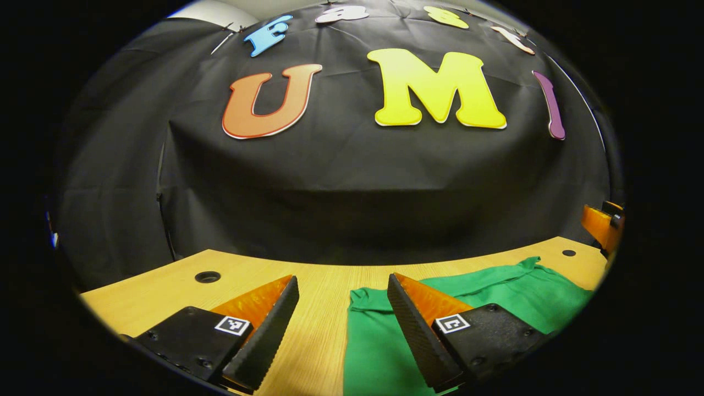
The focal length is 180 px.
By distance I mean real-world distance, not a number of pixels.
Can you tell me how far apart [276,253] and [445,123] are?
0.574 m

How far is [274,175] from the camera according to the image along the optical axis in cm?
38.5

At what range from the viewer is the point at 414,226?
0.392m

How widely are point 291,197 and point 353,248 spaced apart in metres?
0.200

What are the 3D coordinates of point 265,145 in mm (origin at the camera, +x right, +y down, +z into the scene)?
(-211, -157, 382)

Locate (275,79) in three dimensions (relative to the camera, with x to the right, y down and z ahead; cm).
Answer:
(-22.5, -41.3, 37.1)

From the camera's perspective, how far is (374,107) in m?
0.363

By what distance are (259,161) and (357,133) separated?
0.247 metres

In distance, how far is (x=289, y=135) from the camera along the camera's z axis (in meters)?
0.379

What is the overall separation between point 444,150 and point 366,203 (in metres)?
0.233

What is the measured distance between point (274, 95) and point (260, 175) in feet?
0.863

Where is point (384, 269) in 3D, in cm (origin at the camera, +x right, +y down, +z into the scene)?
(7.6, 17.6, 36.6)

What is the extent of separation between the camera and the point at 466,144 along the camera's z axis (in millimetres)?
348

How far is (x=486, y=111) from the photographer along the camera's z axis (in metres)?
0.320

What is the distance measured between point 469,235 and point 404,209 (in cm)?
21.5

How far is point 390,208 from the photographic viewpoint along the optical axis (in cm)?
38.6

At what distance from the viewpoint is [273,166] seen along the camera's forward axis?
0.384 meters

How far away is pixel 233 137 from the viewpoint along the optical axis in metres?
0.378
